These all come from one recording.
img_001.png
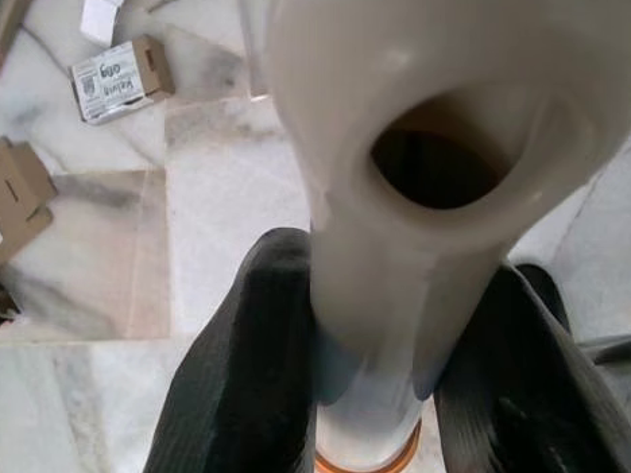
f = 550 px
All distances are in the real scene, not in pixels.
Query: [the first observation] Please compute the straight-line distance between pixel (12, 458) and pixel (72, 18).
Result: Around 26.3 inches.
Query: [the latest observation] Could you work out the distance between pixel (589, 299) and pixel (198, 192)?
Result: Around 19.9 inches, point to point.
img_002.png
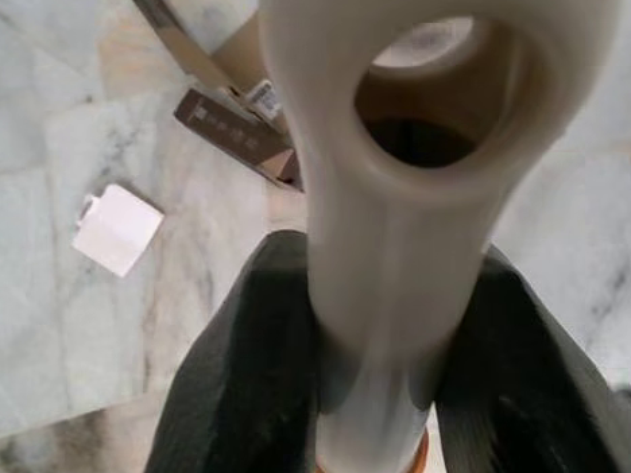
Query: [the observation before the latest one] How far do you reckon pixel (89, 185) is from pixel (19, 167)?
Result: Around 4.7 inches.
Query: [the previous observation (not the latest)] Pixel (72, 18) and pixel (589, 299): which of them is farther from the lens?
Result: Pixel (72, 18), I'd say.
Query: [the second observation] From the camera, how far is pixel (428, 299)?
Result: About 2.5 inches from the camera.
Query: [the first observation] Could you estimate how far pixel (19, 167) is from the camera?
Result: Pixel (19, 167) sits about 32.2 inches away.
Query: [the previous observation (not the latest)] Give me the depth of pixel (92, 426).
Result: Approximately 31.9 inches.
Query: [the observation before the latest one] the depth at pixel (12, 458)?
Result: The camera is 33.5 inches from pixel (12, 458).
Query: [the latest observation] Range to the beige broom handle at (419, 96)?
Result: I'd say 2.6 inches.
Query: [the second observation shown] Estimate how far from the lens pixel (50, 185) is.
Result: I'd estimate 30.2 inches.
